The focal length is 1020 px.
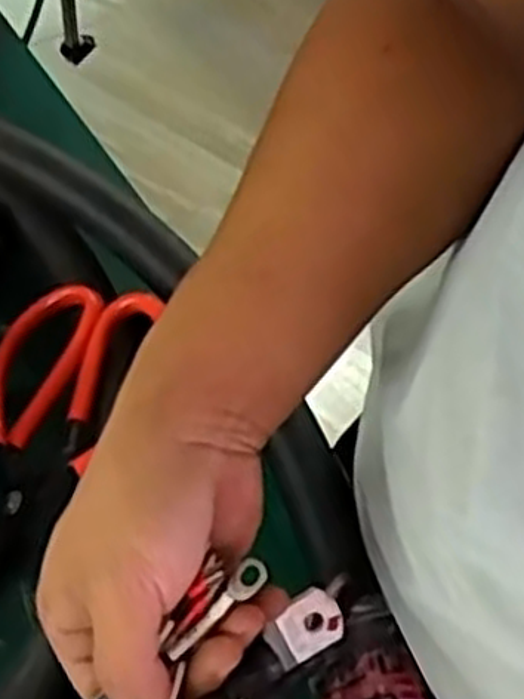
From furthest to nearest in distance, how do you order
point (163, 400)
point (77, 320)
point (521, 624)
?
point (77, 320) → point (163, 400) → point (521, 624)

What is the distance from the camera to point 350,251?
386 millimetres

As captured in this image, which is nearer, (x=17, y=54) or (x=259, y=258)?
(x=259, y=258)

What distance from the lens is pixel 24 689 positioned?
16.83 inches

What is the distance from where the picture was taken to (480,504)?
33.2 cm

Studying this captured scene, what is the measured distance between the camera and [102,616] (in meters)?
0.342

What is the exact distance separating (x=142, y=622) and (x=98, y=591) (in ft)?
0.063

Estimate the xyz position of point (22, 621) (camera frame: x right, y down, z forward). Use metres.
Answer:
(-0.115, 0.131, 0.477)

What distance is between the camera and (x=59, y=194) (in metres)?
0.583

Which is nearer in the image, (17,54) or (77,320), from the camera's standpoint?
(77,320)

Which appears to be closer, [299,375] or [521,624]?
[521,624]

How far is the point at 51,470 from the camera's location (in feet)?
1.646

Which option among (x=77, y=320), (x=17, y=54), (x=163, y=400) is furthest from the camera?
(x=17, y=54)

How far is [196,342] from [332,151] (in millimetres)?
85

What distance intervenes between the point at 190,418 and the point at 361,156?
0.114 m

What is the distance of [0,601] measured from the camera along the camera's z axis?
482mm

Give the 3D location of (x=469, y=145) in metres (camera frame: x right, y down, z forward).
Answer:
(0.076, -0.074, 0.391)

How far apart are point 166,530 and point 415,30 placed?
0.200m

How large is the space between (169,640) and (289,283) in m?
0.137

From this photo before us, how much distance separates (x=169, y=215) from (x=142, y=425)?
1515 mm

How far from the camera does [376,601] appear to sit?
0.448 metres

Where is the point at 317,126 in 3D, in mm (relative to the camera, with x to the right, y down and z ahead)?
(19, -81, 380)

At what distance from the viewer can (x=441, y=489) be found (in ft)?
1.144
